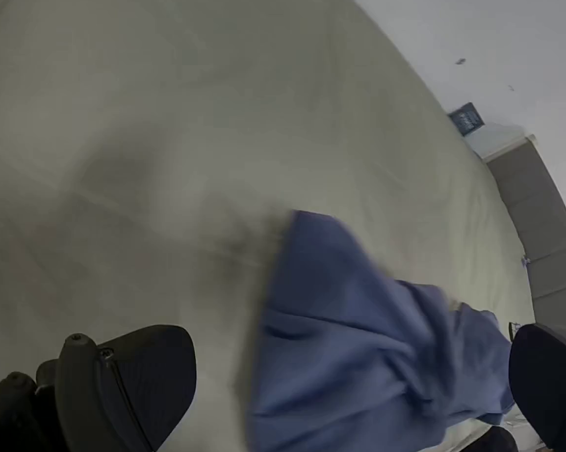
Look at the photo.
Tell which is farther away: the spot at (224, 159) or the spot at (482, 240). The spot at (482, 240).
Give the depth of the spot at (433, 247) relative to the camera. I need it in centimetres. About 34.3 centimetres.
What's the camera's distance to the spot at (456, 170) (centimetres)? About 60.5 centimetres.
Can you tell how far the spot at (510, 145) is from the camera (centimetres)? About 106.5 centimetres.
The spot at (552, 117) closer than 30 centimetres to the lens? No.
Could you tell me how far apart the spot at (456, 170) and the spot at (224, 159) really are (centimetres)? About 64.6 centimetres.
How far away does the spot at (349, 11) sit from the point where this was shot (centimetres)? About 54.9 centimetres.
